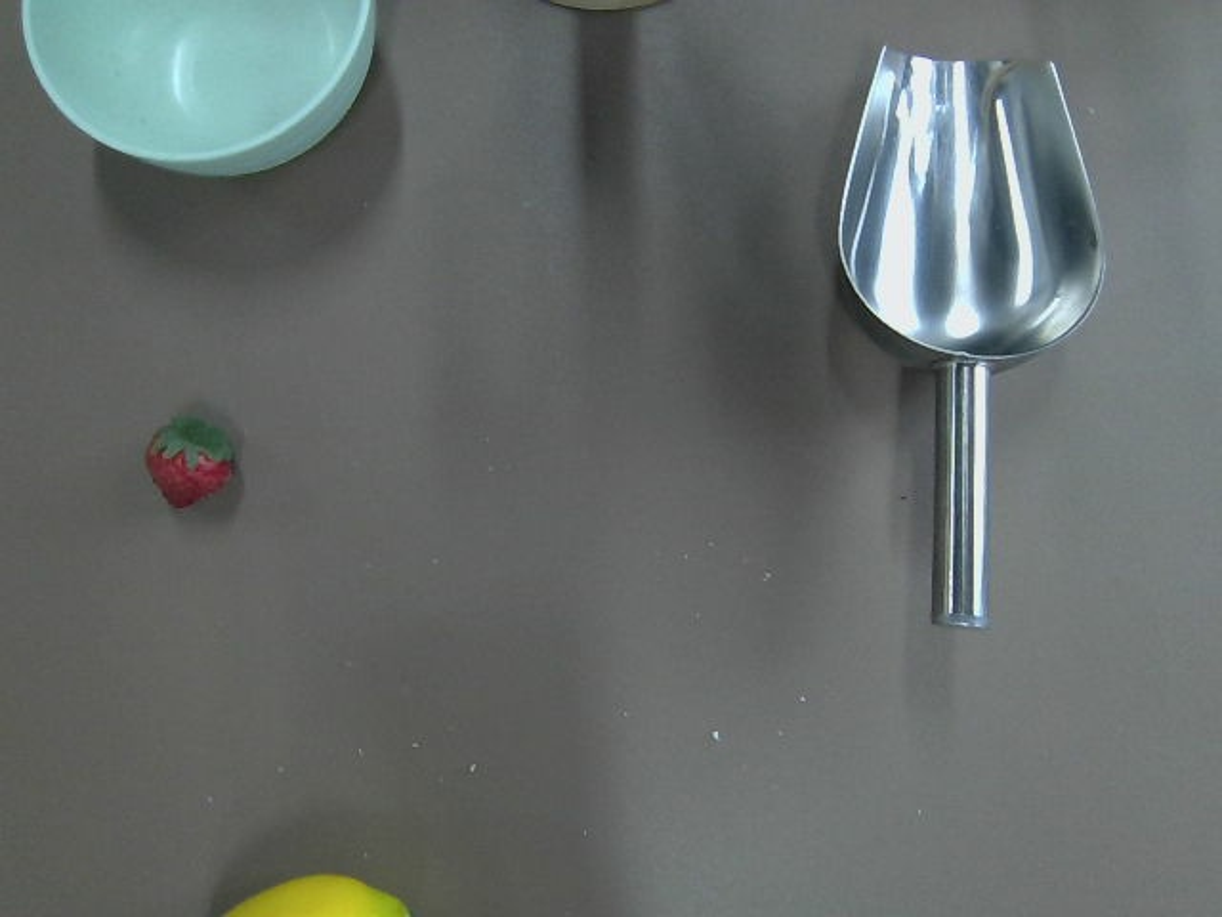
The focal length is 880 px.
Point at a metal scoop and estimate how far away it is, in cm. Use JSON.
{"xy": [969, 224], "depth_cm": 34.8}
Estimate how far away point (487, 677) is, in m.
0.35
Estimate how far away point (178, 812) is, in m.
0.35
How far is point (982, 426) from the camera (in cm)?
31.0
